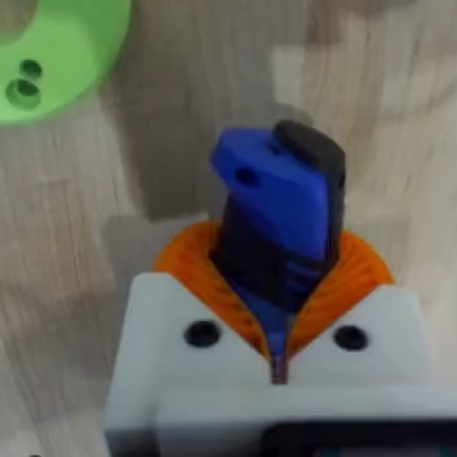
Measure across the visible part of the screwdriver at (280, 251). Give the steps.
True size ~ 4.5 cm
Edge pixels: (214, 251), (337, 251)
Size in pixels = 337 - 214 = 123 px
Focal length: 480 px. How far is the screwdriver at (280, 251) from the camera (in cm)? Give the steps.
Distance = focal length * true size / size in pixels = 480 * 4.5 / 123 = 17.6 cm
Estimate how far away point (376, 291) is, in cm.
16.4
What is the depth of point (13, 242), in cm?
20.0
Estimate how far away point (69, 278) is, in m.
0.215
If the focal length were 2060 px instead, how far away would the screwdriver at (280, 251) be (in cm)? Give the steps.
Distance = focal length * true size / size in pixels = 2060 * 4.5 / 123 = 75.4 cm
